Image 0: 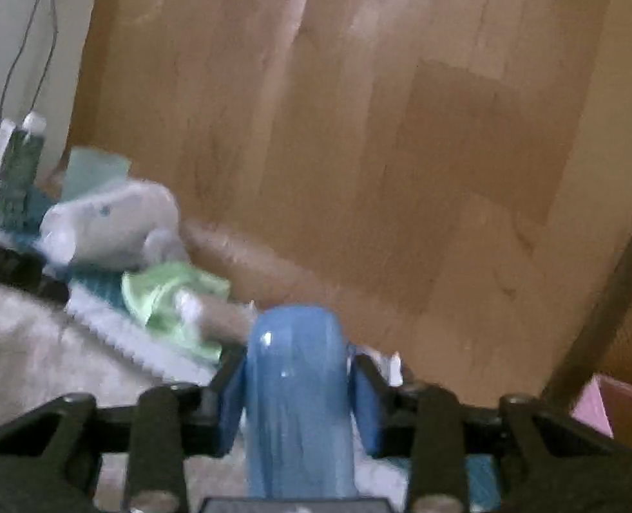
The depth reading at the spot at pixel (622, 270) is 38.8 cm.
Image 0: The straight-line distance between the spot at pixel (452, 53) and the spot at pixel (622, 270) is 27.2 cm.
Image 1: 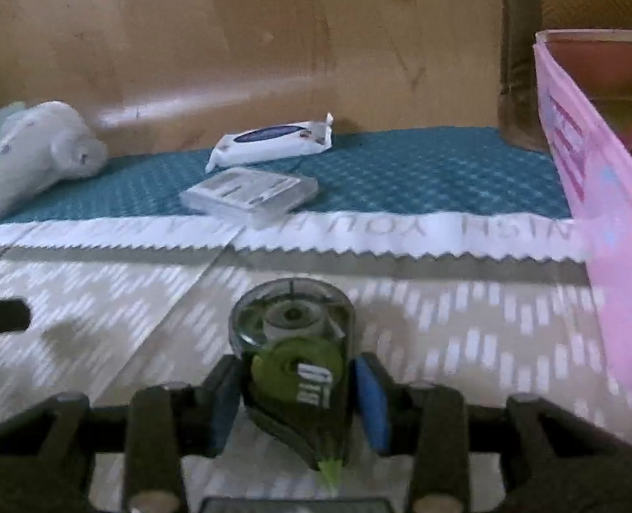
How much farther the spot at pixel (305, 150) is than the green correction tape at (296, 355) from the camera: 27.1 cm.
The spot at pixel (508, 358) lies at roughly 16.8 cm from the camera.
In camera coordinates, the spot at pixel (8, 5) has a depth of 49.9 cm.
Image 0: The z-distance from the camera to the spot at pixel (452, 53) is 43.3 cm.
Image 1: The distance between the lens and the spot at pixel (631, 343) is 13.3 cm.
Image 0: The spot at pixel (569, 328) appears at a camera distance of 42.4 cm.
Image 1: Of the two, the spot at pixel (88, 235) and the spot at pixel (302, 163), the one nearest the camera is the spot at pixel (88, 235).
